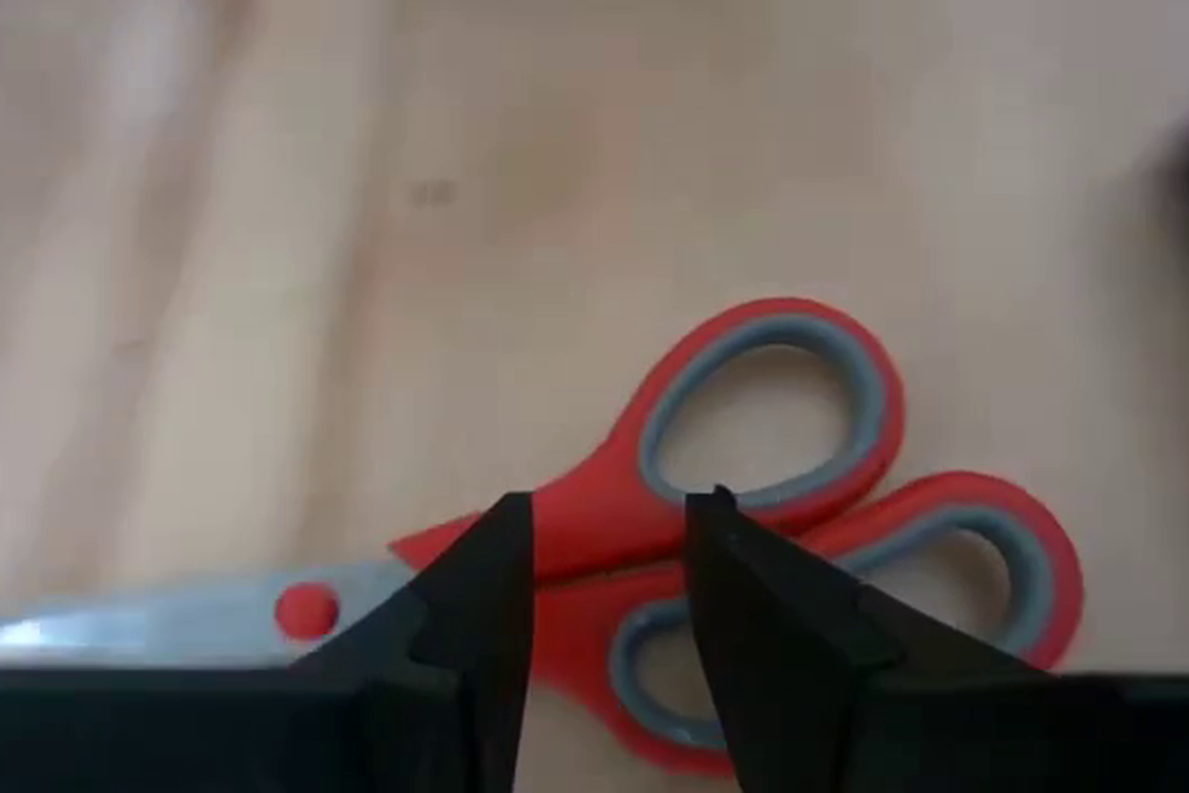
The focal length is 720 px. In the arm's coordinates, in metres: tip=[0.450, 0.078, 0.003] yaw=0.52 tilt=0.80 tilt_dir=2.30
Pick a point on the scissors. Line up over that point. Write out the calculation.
Scissors: pixel (608, 509)
Where the gripper would land: (604, 523)
Error right in the image ≈ 0.001 m
Error up in the image ≈ 0.002 m
Image right, in the arm's axes = (cos(yaw), sin(yaw)) = (cos(0.52), sin(0.52)) = (0.868, 0.497)
Image up, in the arm's axes = (-sin(yaw), cos(yaw)) = (-0.497, 0.868)
Move = error right × image right + error up × image up = 0.001 × (0.868, 0.497) + 0.002 × (-0.497, 0.868) = (0.000, 0.002) m
Goal = tip + move = (0.450, 0.078) + (0.000, 0.002) = (0.450, 0.080) m
Length of the move = √(0.000² + 0.002²) = 0.002 m
Already lined up (within 0.02 m)? 0.002 < 0.02, so yes
